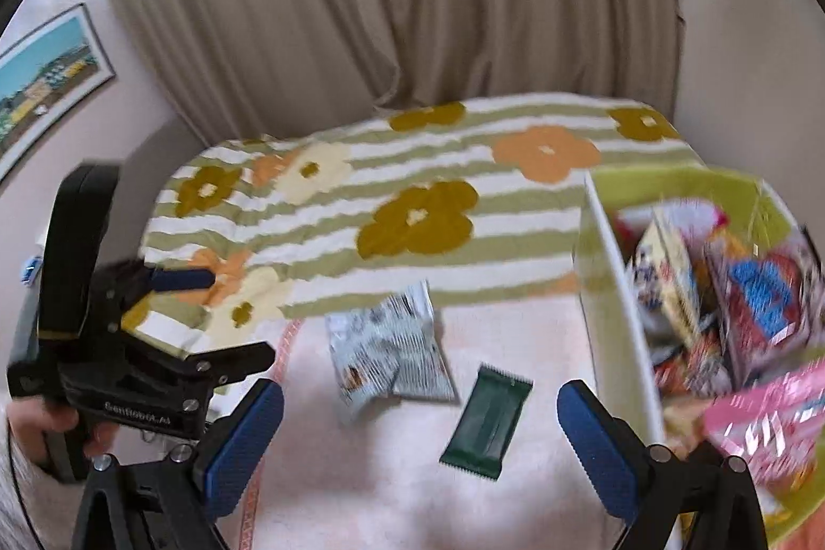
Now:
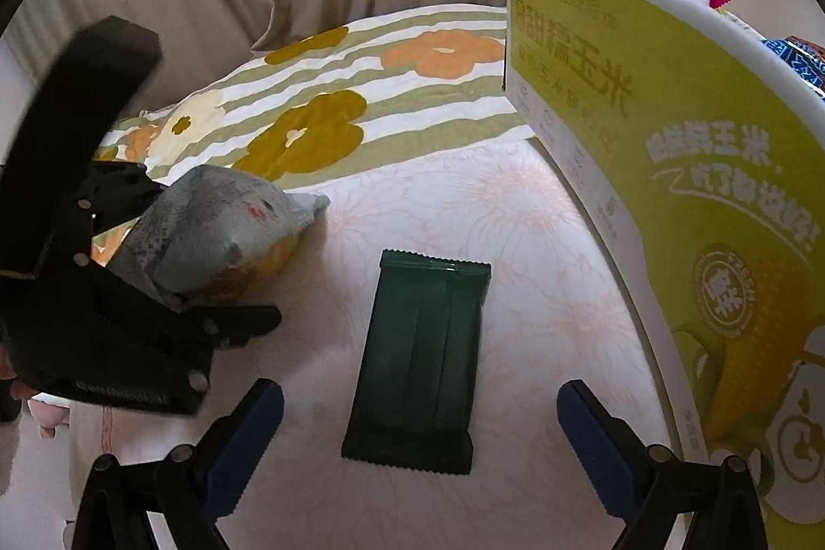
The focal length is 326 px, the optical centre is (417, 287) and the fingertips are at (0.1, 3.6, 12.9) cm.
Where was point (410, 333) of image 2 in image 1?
[485, 412]
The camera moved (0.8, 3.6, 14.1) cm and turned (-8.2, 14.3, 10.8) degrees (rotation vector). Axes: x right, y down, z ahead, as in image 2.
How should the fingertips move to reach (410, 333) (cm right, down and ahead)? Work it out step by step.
In image 1: (485, 412)
Lens distortion: too large to triangulate
Depth ≈ 13.2 cm
Right of the camera = (x - centre x) × depth / focal length = (410 - 417) × 13.2 / 326 = -0.3 cm
Down from the camera = (y - centre y) × depth / focal length = (333 - 287) × 13.2 / 326 = 1.9 cm
Offset = (right, down, depth) - fingertips = (-0.3, 1.9, 13.2) - (0.1, 3.6, 12.9) = (-0.4, -1.7, 0.3) cm
Is that point where the fingertips would close? maybe
